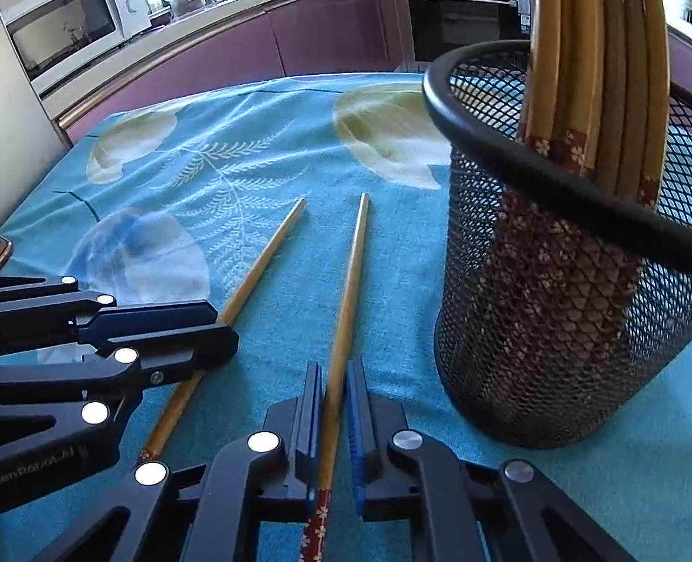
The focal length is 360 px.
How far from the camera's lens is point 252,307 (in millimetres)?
155

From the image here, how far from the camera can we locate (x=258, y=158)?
236 millimetres

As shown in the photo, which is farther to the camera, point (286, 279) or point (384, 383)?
point (286, 279)

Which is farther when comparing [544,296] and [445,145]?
[445,145]

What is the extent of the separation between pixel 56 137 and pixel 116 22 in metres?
0.495

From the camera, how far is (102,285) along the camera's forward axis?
0.182 metres

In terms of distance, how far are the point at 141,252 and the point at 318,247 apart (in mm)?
113

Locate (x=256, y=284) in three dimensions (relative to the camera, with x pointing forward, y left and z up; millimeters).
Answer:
(164, 41, -2)

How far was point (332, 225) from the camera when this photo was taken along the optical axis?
0.180 meters

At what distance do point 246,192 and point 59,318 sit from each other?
0.442 feet

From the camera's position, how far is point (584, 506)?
0.081 meters

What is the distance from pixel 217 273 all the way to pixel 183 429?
0.079 meters

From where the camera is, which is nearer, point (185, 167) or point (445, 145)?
point (445, 145)

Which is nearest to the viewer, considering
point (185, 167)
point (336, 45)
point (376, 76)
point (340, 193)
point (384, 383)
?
point (384, 383)

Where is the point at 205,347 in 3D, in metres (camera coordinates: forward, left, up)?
(0.127, 0.053, -0.025)

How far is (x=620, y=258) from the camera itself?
2.71 inches

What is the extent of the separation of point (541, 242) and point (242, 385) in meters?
0.113

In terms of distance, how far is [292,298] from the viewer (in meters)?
0.155

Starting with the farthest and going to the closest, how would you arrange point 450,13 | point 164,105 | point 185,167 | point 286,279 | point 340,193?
1. point 450,13
2. point 164,105
3. point 185,167
4. point 340,193
5. point 286,279

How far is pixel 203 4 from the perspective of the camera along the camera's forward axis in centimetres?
108.5

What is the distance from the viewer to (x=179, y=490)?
0.214ft

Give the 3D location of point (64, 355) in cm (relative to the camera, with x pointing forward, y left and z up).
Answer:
(15.2, 15.5, -4.1)

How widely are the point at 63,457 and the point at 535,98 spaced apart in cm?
14.6
